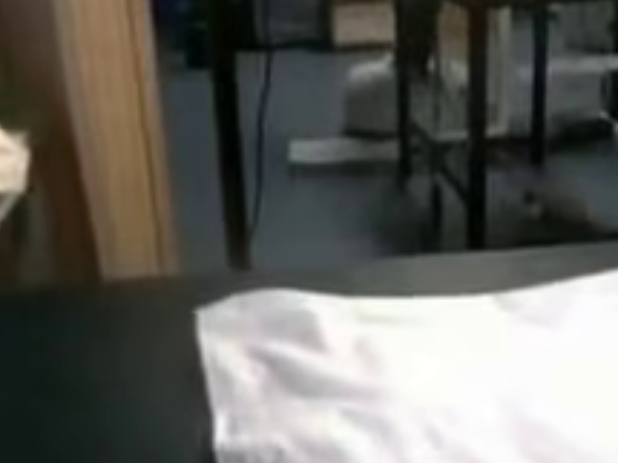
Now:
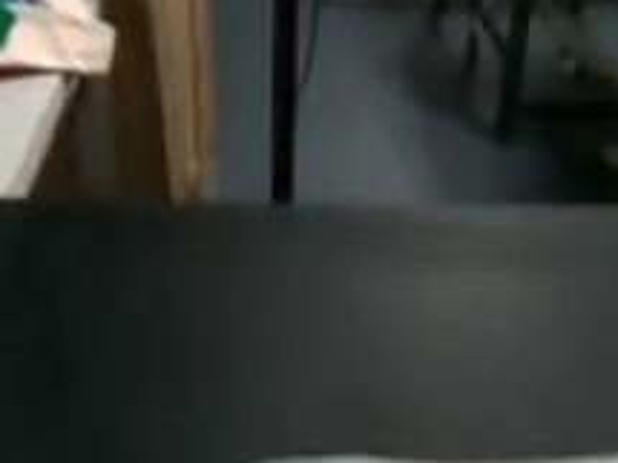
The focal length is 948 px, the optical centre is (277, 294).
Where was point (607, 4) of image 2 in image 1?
[567, 153]
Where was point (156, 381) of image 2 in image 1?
[10, 438]
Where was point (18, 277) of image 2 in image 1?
out of view
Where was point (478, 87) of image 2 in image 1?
[445, 235]
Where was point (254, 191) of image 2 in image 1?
hidden
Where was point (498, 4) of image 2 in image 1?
[458, 159]
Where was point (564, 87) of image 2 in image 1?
[532, 230]
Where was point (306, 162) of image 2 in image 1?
hidden
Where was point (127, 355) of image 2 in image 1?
out of view
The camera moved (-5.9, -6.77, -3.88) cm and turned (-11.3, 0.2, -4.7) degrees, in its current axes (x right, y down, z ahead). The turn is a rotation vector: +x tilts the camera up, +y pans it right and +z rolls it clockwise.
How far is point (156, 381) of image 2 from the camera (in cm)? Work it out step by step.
Match in image 1: (10, 438)
Lens distortion: small
Corrected for the turn = (10, 438) rotated by (11.3, -0.2, 4.7) degrees = (5, 228)
Shift in y = 228 - 381 = -153 px
Pixels from centre = 228 - 294 = -66 px
Depth = (focal length * move down - pixels from centre * move ahead) / shift = (948 * (-6.77) - (-66) * (-3.88)) / (-153) = (-6417.96 - 256.08) / (-153) = -6674.04 / (-153) = 43.6 cm
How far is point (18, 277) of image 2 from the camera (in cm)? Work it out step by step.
Match in image 1: out of view, so can't triangulate
Depth ~ 50.6 cm
